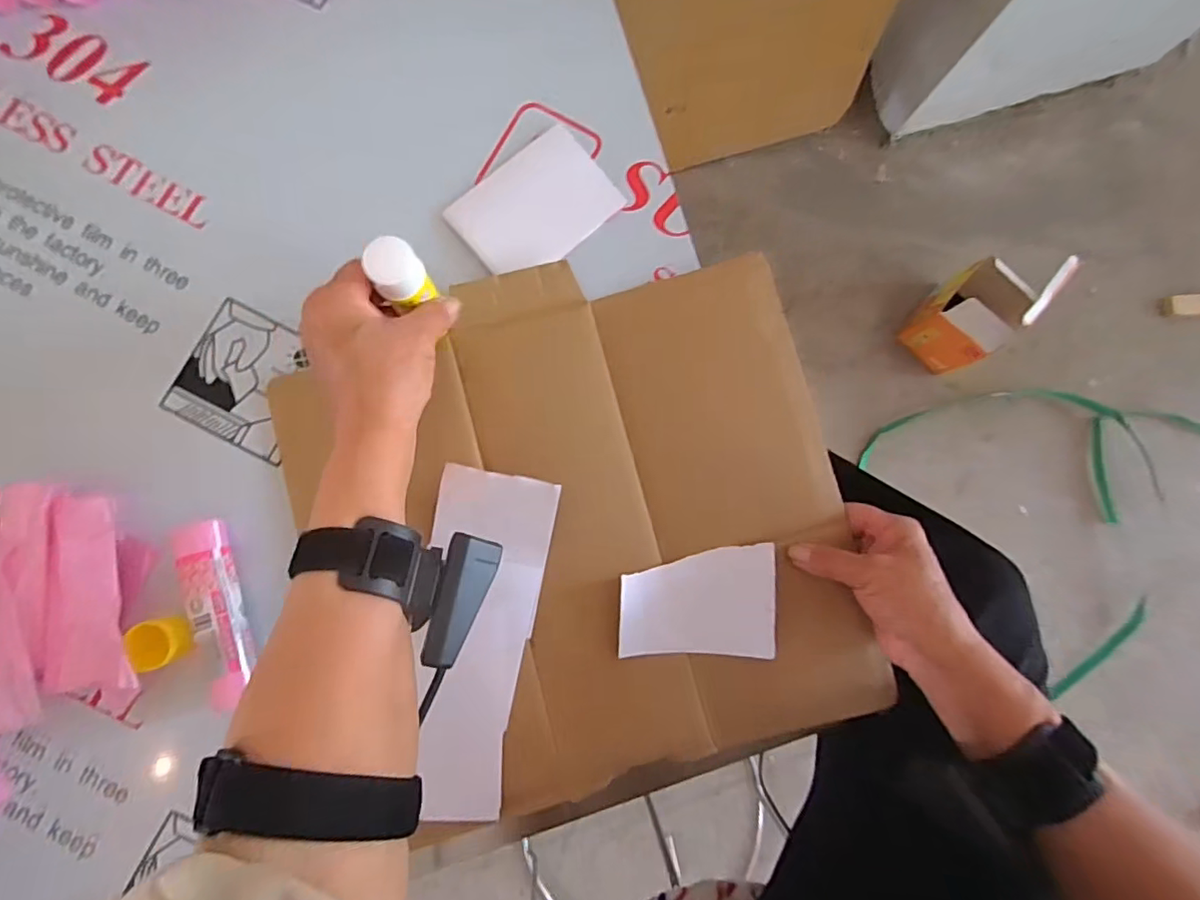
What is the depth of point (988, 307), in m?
0.783
